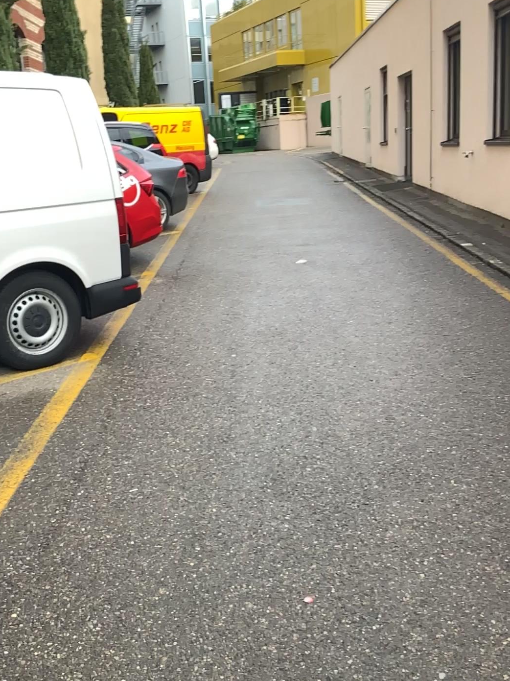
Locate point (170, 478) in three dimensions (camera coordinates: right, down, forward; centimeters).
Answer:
(-38, 62, 349)

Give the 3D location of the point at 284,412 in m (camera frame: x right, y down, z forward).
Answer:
(0.16, 0.39, 4.25)

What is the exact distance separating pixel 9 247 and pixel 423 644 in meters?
3.57

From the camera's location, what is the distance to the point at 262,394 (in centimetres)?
454

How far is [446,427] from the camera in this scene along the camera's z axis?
4004mm

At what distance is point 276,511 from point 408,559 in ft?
1.95

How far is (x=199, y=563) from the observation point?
2.81 meters

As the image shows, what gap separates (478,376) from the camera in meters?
4.77

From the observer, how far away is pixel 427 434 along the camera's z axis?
3915 millimetres

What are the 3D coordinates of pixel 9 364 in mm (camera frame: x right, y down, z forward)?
(-1568, 156, 4919)

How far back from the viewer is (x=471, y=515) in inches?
122

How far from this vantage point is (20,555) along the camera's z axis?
285cm

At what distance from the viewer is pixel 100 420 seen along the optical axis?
13.8ft

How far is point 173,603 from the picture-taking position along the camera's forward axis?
8.42 feet

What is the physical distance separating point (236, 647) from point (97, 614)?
1.58 ft
